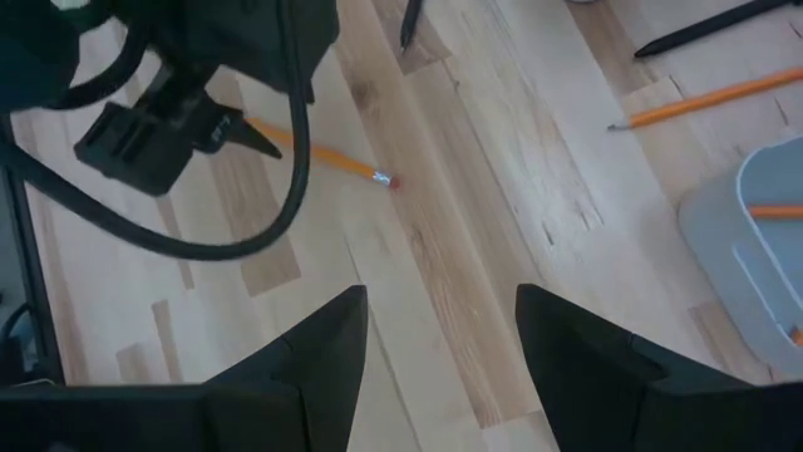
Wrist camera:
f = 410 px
Input: What distance along the pointing axis separates the jaws from the pen bin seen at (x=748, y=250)?
A. 6.7 inches
B. 3.5 inches
Output: B.
Input: How far past the fingertips, in the pointing direction, is the orange pencil seen at (x=762, y=212)?
A. 24.7 inches
B. 15.2 inches
C. 5.7 inches
D. 9.3 inches
Output: C.
Input: Camera view: the pen bin left or right of the gripper?
A. right
B. left
Output: A.
Input: The orange pencil seen at (x=762, y=212), left of the hand or right of it?
A. left
B. right
Output: B.
